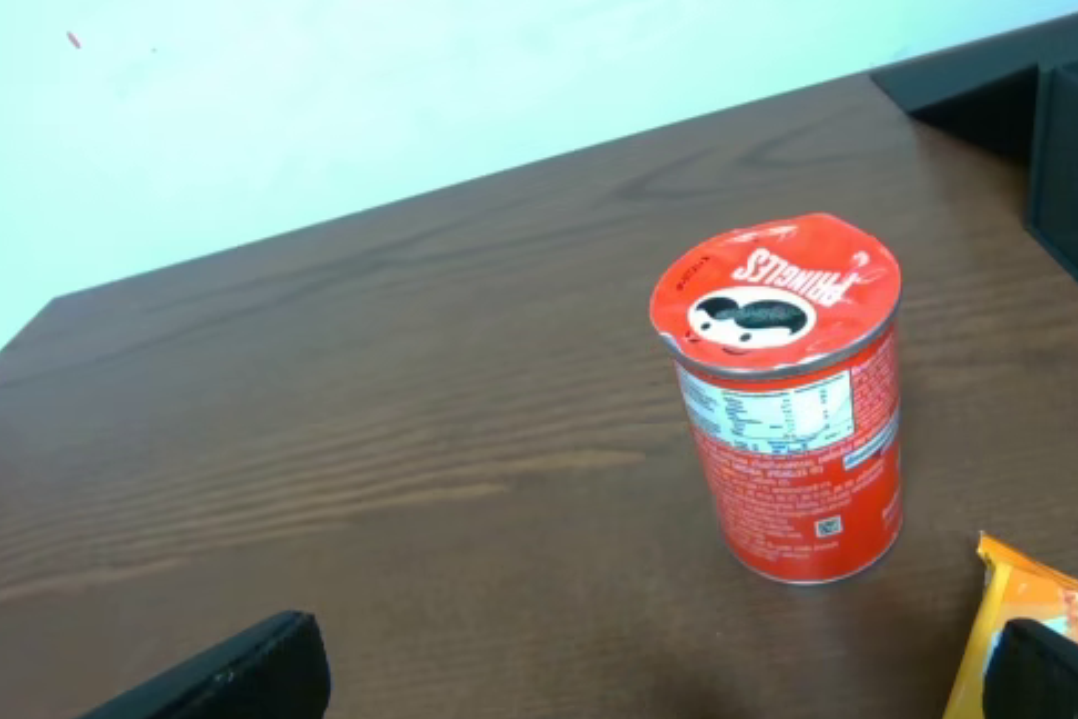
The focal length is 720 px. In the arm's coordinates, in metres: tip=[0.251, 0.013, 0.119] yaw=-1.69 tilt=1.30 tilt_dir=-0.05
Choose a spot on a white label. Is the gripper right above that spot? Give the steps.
White label: at (790, 420)
Where the gripper would land: below the picture
Offset right in the picture ≈ 0.026 m
Offset up in the picture ≈ 0.091 m
Picture right, in the arm's axes = (cos(yaw), sin(yaw)) = (cos(-1.69), sin(-1.69)) = (-0.119, -0.993)
Picture up, in the arm's axes = (-sin(yaw), cos(yaw)) = (0.993, -0.119)
Move = offset right * picture right + offset up * picture up = 0.026 * (-0.119, -0.993) + 0.091 * (0.993, -0.119) = (0.087, -0.037) m
Goal = tip + move = (0.251, 0.013) + (0.087, -0.037) = (0.338, -0.024) m
Length of the move = sqrt(0.087^2 + (-0.037)^2) = 0.095 m
Lined up (within 0.02 m)? 0.095 >= 0.02, so no
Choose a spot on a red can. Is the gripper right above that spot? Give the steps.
Red can: at (775, 300)
Where the gripper would land: below the picture
Offset right in the picture ≈ 0.028 m
Offset up in the picture ≈ 0.120 m
Picture right, in the arm's axes = (cos(yaw), sin(yaw)) = (cos(-1.69), sin(-1.69)) = (-0.119, -0.993)
Picture up, in the arm's axes = (-sin(yaw), cos(yaw)) = (0.993, -0.119)
Move = offset right * picture right + offset up * picture up = 0.028 * (-0.119, -0.993) + 0.120 * (0.993, -0.119) = (0.116, -0.042) m
Goal = tip + move = (0.251, 0.013) + (0.116, -0.042) = (0.367, -0.029) m
Length of the move = sqrt(0.116^2 + (-0.042)^2) = 0.123 m
Lined up (within 0.02 m)? 0.123 >= 0.02, so no
